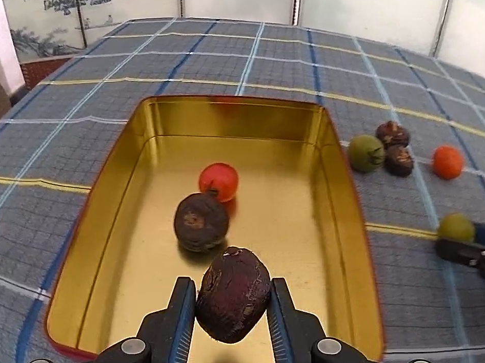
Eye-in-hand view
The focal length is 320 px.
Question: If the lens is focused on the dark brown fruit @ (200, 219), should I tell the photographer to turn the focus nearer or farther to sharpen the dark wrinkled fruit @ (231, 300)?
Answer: Nearer

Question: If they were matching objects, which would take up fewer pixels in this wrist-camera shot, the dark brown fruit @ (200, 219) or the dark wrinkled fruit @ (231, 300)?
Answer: The dark brown fruit

